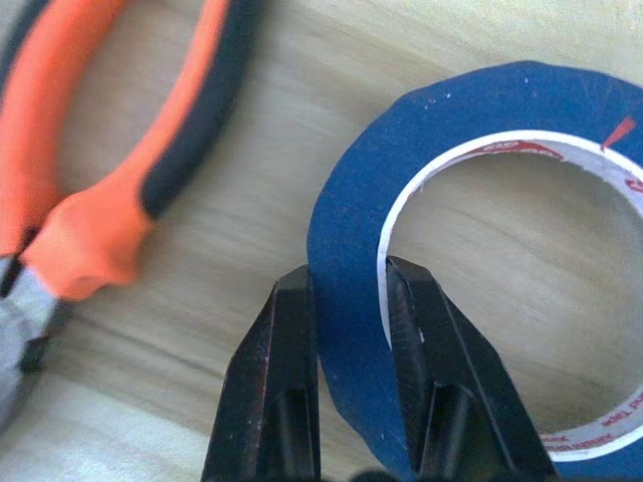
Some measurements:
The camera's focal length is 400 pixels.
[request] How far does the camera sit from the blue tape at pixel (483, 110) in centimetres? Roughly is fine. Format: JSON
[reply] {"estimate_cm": 9}
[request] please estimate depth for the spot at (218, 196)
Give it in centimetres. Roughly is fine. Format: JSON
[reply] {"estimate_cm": 11}
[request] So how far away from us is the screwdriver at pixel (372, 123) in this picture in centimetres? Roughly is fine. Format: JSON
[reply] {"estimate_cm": null}
